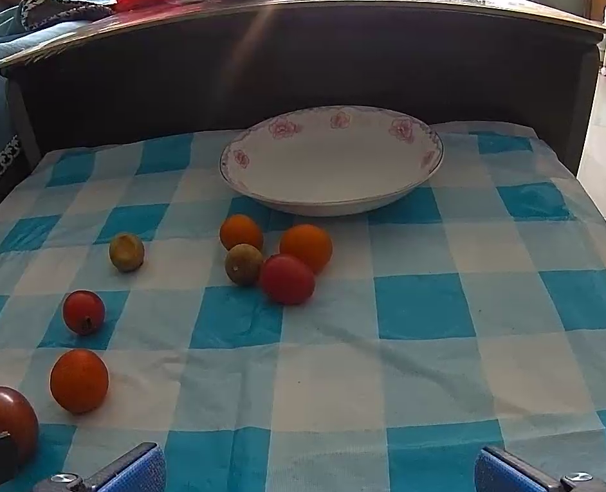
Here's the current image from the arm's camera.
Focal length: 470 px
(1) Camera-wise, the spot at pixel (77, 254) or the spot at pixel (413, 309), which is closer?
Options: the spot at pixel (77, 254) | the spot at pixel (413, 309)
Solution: the spot at pixel (413, 309)
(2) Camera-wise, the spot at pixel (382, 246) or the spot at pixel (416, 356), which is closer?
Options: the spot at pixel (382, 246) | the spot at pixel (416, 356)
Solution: the spot at pixel (416, 356)
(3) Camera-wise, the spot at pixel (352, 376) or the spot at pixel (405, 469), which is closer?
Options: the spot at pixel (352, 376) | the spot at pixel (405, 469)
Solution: the spot at pixel (405, 469)
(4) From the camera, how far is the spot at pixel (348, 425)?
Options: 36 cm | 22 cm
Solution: 22 cm
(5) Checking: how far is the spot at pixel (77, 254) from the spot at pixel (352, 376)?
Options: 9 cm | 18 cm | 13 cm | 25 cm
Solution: 25 cm
